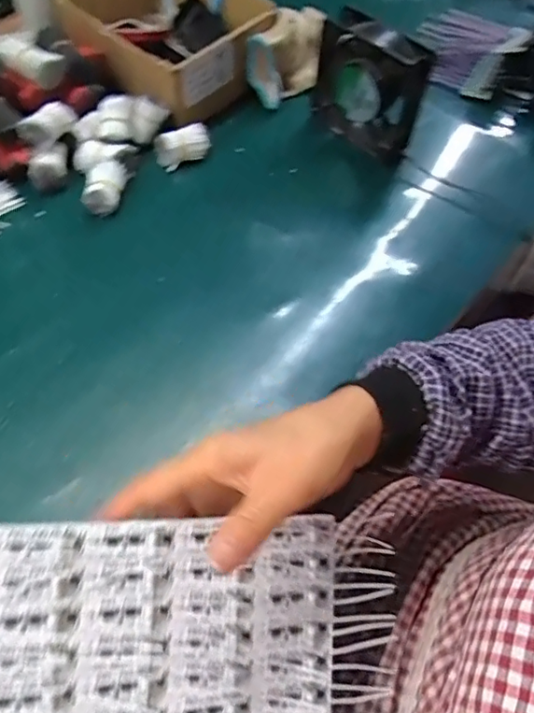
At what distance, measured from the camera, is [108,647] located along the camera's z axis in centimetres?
28.8

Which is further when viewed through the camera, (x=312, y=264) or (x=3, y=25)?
(x=3, y=25)

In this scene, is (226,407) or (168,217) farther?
(168,217)

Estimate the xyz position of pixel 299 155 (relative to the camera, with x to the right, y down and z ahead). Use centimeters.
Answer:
(3.5, -22.3, 62.1)

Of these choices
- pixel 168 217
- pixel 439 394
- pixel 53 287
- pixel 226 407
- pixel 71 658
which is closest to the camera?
pixel 71 658

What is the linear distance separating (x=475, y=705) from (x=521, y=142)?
580 millimetres

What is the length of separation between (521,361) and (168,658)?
281 mm

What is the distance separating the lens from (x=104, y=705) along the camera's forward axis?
28.4 centimetres

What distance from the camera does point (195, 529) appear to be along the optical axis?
1.007 feet

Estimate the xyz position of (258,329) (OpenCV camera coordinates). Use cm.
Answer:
(-0.9, -2.5, 50.3)

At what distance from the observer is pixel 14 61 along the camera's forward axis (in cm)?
56.4

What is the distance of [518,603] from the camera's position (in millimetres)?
261

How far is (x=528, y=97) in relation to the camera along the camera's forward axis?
25.91 inches

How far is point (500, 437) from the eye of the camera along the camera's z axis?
37.0 cm

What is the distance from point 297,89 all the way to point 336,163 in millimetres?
115

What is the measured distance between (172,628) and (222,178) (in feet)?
1.48

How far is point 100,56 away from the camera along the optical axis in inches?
24.56

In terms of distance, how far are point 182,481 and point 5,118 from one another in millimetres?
466

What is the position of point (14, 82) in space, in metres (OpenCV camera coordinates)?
(-0.269, -0.291, 0.580)

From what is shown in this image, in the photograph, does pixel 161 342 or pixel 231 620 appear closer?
pixel 231 620

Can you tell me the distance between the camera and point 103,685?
0.28 metres

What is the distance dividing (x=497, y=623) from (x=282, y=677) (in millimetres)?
123

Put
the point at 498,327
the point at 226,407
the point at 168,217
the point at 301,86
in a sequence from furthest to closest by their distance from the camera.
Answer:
the point at 301,86, the point at 168,217, the point at 226,407, the point at 498,327
